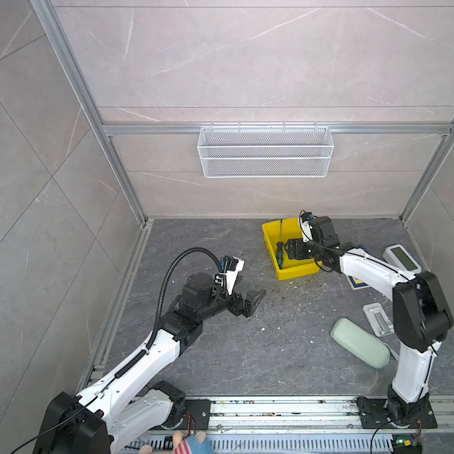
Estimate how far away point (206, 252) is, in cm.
60.8
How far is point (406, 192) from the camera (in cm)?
118.2
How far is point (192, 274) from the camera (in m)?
0.628
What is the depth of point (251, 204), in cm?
121.8
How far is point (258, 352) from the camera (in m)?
0.860
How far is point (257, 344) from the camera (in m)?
0.878
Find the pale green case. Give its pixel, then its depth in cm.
(376, 353), 83.1 cm
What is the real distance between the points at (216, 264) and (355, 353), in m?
0.520
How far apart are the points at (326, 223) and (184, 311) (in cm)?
42.4
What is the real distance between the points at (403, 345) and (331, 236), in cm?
31.4
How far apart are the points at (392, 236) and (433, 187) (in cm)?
24.4
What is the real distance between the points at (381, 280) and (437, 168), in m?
0.731
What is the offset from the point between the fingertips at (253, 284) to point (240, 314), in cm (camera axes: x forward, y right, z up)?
-7.9, -3.1, -6.4
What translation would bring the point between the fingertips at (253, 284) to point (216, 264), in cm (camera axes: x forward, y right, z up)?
-13.5, -8.1, 6.8
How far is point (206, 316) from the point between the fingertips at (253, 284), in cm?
17.8
